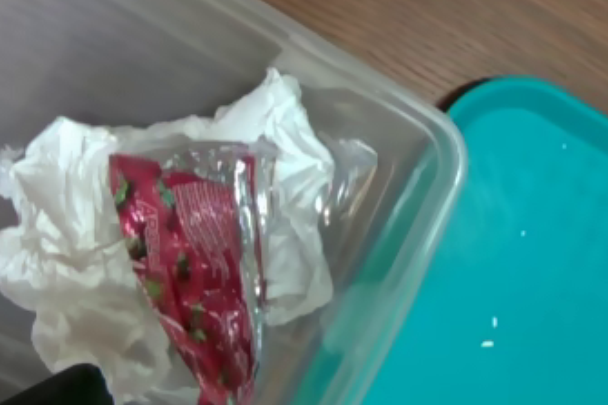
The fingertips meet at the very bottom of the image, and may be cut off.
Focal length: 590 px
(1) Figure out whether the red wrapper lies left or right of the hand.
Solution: left
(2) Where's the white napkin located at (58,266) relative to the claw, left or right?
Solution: left
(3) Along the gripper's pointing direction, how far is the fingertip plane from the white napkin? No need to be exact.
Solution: 5in
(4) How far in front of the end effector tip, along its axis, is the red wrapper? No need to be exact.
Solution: 6in
